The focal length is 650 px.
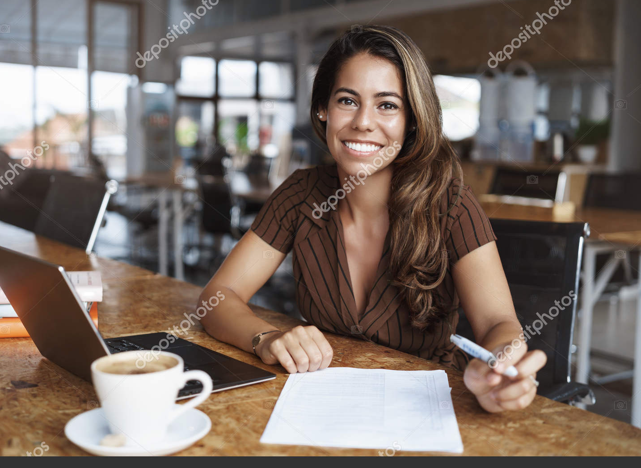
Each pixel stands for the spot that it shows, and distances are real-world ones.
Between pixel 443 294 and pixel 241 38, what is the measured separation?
9205 mm

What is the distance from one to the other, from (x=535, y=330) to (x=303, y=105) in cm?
813

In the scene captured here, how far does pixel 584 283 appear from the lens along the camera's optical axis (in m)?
2.89

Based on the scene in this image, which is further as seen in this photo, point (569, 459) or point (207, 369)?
point (207, 369)

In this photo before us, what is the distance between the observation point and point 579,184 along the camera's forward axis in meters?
6.02

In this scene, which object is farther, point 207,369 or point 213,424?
point 207,369

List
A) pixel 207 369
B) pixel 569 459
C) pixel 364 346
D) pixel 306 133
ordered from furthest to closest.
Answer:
pixel 306 133
pixel 364 346
pixel 207 369
pixel 569 459

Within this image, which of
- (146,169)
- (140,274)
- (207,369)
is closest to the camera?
(207,369)

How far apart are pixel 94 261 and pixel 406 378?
43.1 inches

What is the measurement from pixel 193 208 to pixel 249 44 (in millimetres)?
4855

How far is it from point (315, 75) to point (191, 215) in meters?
5.19

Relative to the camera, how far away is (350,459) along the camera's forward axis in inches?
26.6

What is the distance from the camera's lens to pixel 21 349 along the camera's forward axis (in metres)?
1.04

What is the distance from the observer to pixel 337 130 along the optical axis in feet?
4.52

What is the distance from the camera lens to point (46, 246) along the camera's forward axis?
1928 mm

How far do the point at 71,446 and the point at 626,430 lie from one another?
63 centimetres

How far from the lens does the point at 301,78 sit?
32.4ft

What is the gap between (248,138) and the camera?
12.1 metres

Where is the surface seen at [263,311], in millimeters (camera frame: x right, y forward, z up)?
(-119, 1367, -161)

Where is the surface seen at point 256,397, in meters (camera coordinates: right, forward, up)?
(-0.08, 0.86, -0.22)

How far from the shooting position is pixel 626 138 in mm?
6408

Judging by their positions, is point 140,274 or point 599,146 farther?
point 599,146

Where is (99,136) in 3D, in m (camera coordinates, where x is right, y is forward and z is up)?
(-3.52, 10.44, 1.56)
